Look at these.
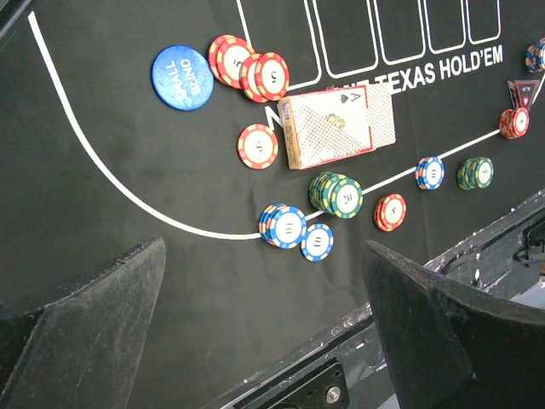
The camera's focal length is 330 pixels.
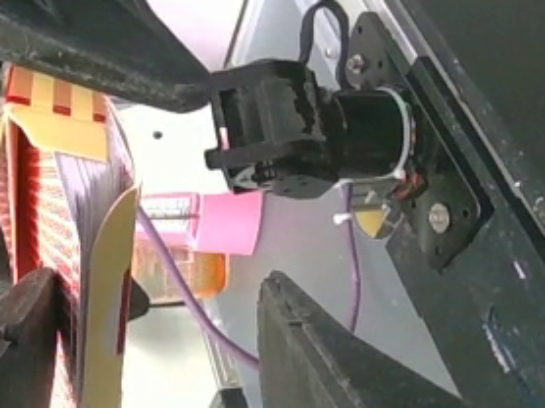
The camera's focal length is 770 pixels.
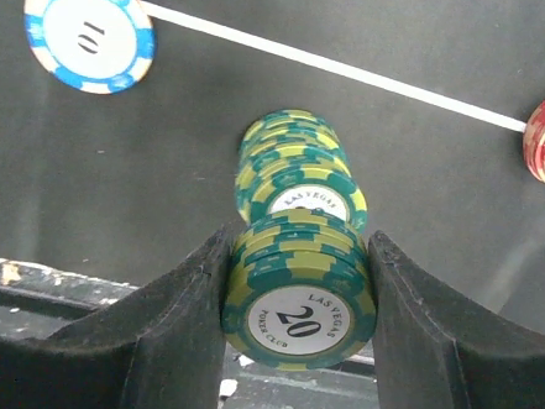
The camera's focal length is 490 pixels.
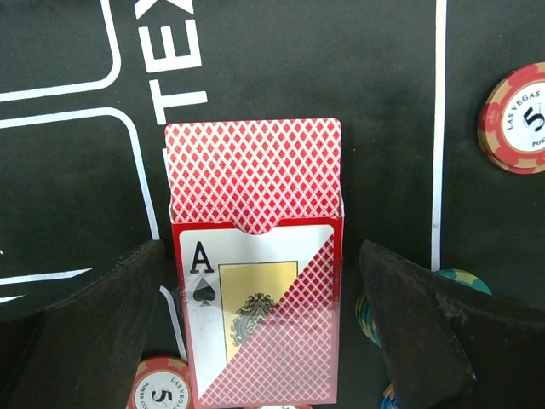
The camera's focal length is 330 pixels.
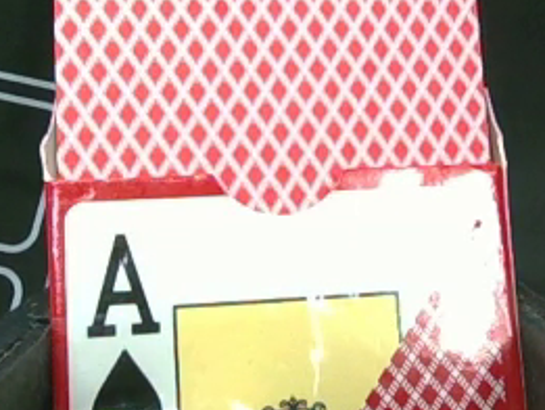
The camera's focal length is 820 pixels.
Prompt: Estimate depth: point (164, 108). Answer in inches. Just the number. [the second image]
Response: 6.5

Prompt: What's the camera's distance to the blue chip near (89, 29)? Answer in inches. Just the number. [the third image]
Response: 6.3

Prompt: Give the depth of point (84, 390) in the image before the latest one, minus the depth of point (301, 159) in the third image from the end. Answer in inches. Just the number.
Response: -2.8

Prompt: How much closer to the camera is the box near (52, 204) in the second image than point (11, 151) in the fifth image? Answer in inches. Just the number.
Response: 9.4

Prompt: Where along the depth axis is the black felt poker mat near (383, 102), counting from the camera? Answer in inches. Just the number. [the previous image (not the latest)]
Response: 5.3

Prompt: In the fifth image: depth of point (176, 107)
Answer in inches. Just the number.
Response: 4.5

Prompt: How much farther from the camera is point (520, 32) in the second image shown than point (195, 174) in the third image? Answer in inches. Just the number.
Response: 9.9

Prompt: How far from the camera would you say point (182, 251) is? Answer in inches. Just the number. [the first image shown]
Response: 11.2

